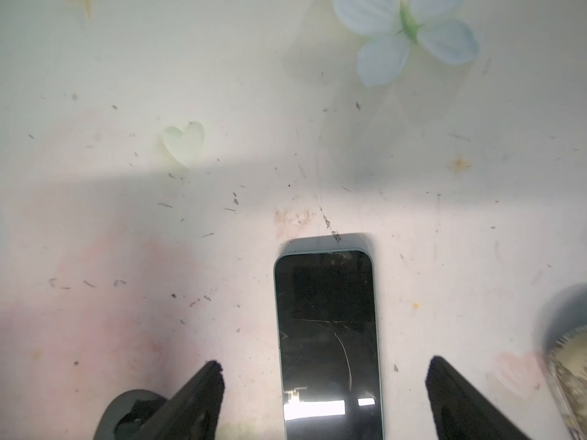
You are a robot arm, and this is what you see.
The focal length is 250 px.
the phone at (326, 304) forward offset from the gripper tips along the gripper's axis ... 0.075 metres
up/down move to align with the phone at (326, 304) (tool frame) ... 0.038 metres down
